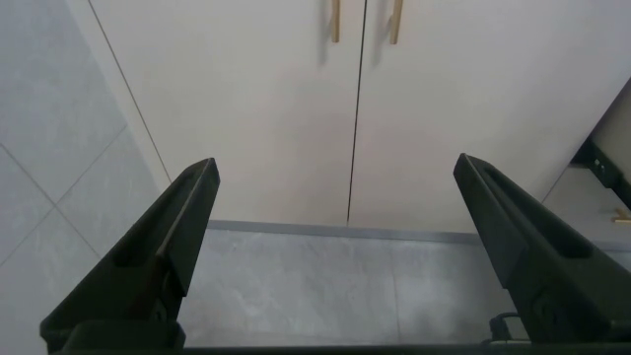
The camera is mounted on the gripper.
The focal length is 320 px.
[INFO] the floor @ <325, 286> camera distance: 762 mm
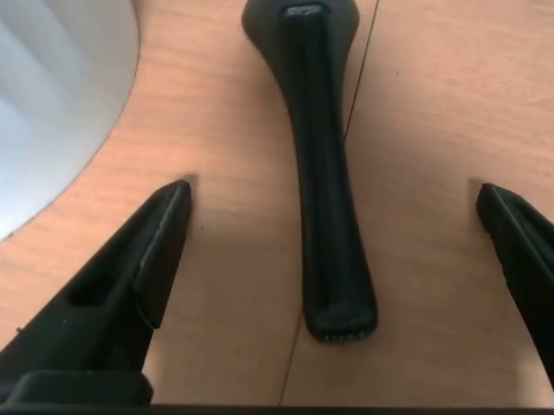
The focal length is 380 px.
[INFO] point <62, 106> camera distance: 142 mm
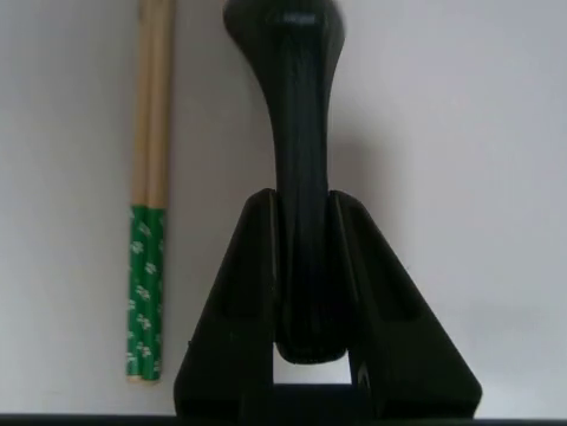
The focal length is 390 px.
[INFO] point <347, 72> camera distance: 176 mm
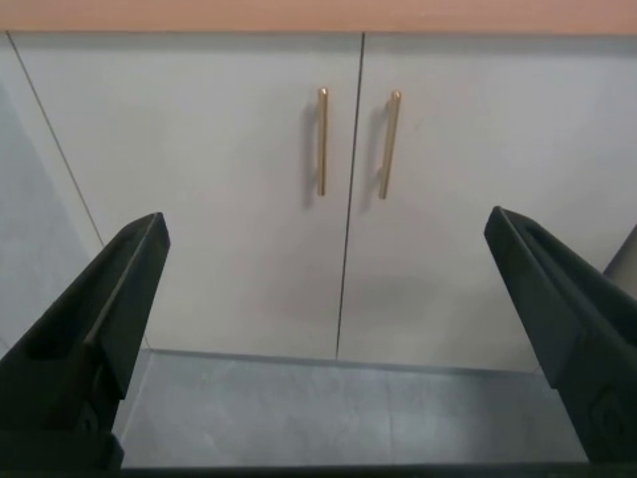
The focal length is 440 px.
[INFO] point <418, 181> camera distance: 560 mm
